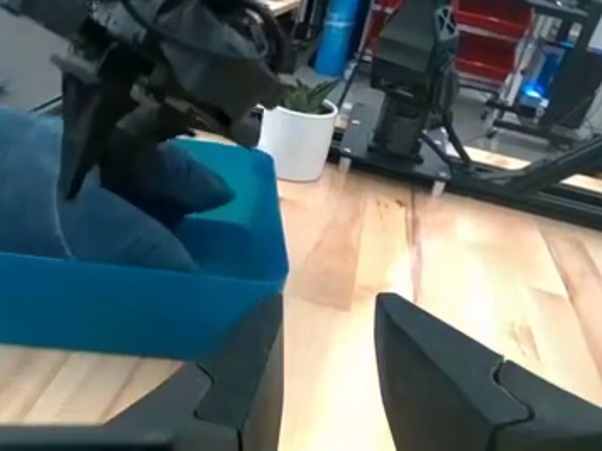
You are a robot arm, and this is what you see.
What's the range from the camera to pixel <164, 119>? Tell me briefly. 31.1 centimeters from the camera.
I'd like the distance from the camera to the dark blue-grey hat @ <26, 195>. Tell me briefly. About 29.5 centimeters.
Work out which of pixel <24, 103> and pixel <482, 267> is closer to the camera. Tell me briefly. Pixel <482, 267>.
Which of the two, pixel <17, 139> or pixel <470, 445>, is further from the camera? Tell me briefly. The farther one is pixel <17, 139>.
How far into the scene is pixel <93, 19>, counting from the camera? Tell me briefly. About 26.2 centimeters from the camera.
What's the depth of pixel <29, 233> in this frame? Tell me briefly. Pixel <29, 233> sits about 29.6 centimeters away.
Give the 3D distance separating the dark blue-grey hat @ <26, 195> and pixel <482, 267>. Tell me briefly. Just about 37.8 centimeters.
